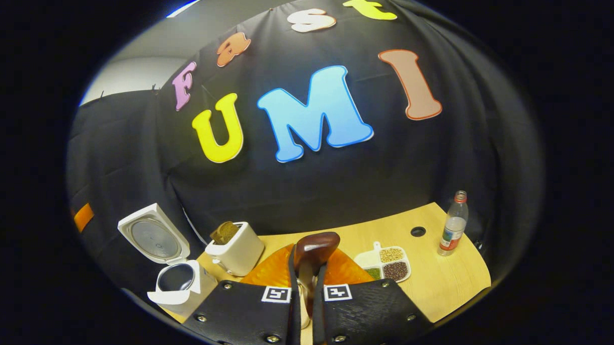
what depth is the dark wooden spoon at (316, 247) at
Roughly 8.9 cm.

how far away is the point at (301, 104) from the camera in this shot
The point at (301, 104) sits about 47.9 cm away.

If I'm looking through this camera, how far away is the point at (206, 76)?
52.7 cm or so.

If you stretched a string from the point at (224, 193) straight to the dark wooden spoon at (316, 247), how long would it be?
Somewhere around 69.4 cm.

Which of the point at (224, 193) and the point at (266, 129) is at the front, depth-wise?
That would be the point at (266, 129).

Between the point at (352, 58) and the point at (281, 255), which is at greater depth?
It's the point at (352, 58).

